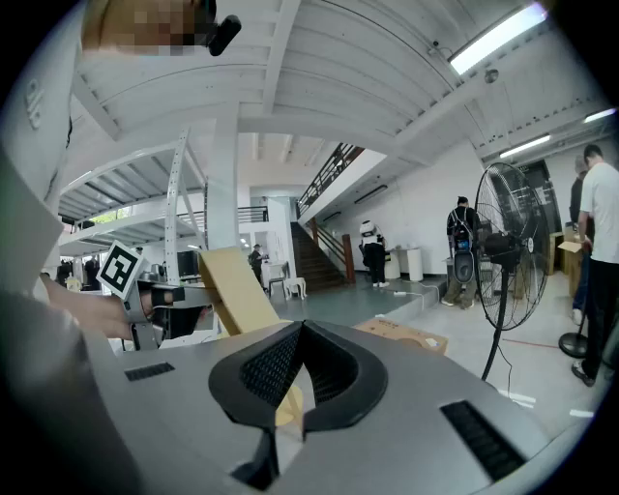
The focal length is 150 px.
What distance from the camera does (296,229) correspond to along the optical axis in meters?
6.234

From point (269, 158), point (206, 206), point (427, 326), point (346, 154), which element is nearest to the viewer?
point (206, 206)

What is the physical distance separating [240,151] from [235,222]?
21.268 ft

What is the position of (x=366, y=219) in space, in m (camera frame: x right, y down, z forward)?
(1.906, -0.911, 4.542)

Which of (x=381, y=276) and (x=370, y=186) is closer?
(x=381, y=276)

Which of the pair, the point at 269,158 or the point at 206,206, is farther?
the point at 269,158

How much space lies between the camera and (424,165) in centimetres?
252.8

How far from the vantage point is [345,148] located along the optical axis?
353.3 cm

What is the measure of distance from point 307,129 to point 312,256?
11.816ft

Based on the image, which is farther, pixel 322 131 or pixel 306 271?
pixel 306 271

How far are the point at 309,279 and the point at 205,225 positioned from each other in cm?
297.2

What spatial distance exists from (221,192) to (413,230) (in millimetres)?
3861

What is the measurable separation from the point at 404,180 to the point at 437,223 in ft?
4.450

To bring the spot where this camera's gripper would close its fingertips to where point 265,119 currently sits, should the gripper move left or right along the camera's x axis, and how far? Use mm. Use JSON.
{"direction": "left", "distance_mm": 451}

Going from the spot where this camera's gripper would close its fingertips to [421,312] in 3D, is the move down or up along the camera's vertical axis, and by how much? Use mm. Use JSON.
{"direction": "down", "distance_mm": 963}

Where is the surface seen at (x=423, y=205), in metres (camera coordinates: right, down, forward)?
(2.640, -0.970, 2.765)

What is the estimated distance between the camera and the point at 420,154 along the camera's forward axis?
2.172m

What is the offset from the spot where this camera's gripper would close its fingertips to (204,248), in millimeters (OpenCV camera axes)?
(-800, -44, 897)

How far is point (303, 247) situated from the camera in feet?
16.497

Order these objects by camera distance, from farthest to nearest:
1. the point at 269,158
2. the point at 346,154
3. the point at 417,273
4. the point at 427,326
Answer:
the point at 269,158 > the point at 346,154 > the point at 417,273 > the point at 427,326

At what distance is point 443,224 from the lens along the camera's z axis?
2395 millimetres

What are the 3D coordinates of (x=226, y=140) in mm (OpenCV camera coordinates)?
(-753, -998, 1074)

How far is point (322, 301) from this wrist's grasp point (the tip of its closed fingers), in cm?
267.0

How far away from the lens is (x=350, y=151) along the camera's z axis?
11.143ft

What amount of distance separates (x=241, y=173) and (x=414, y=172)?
6.907 meters

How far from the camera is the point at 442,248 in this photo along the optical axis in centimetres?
246.8

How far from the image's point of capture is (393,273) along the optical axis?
3335 mm
